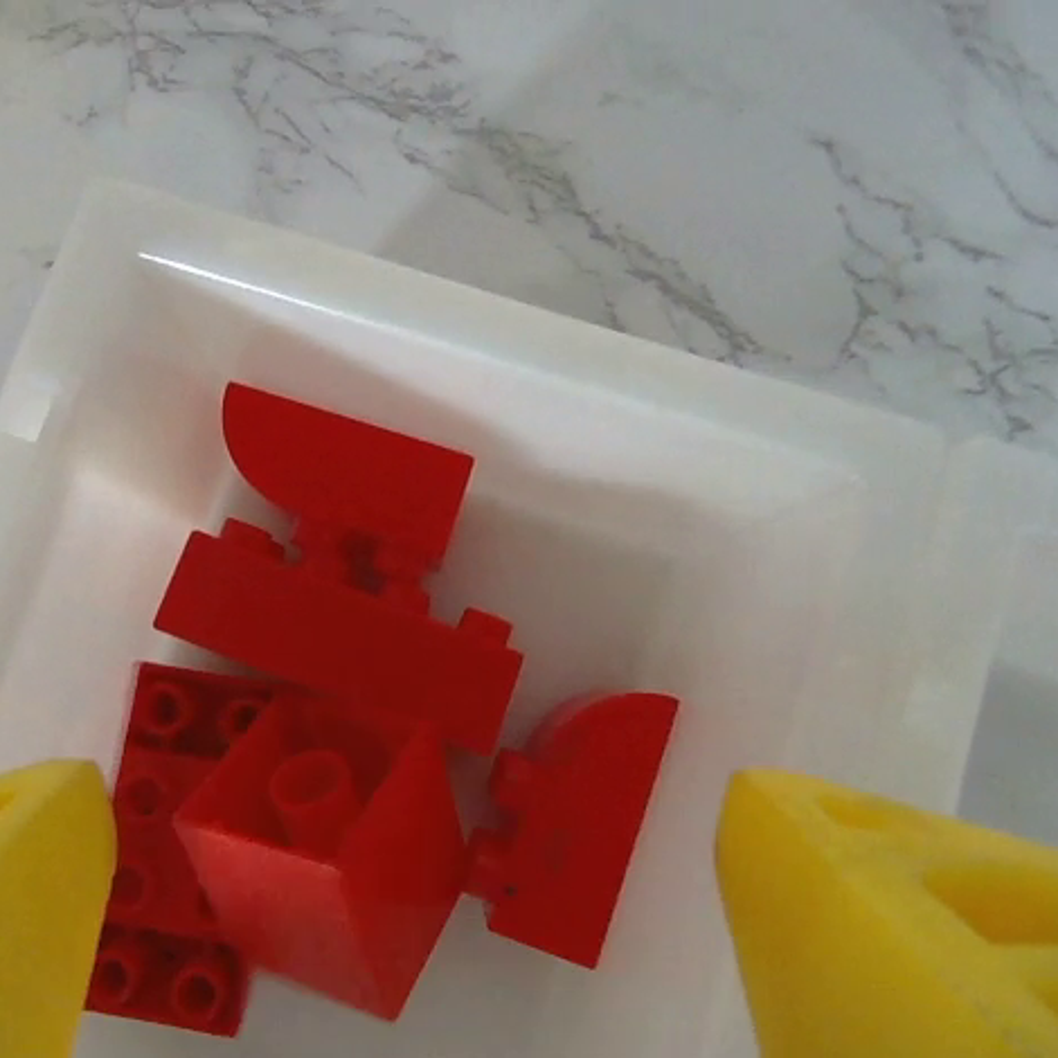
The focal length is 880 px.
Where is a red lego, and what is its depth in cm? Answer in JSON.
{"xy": [548, 876], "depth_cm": 14.8}
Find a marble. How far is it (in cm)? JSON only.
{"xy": [863, 201], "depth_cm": 20.1}
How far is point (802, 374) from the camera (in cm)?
19.6
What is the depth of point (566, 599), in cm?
18.6
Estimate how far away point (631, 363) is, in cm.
11.5
